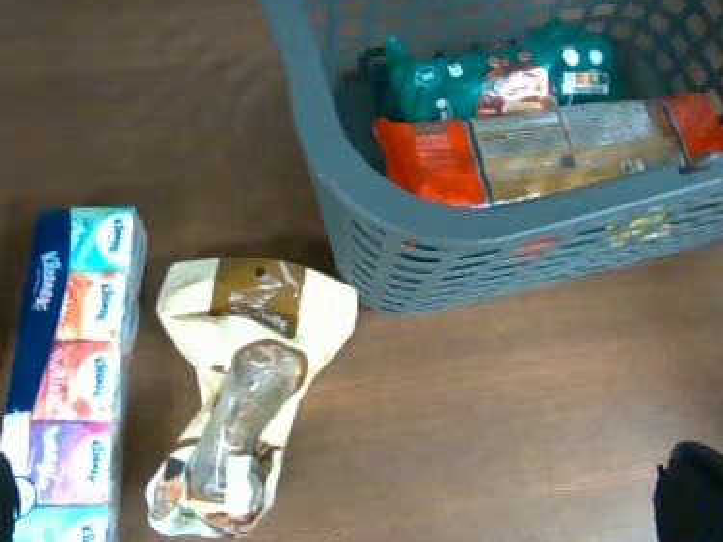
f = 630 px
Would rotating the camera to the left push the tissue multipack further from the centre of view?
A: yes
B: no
B
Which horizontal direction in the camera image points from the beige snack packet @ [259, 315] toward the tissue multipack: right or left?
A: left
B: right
A
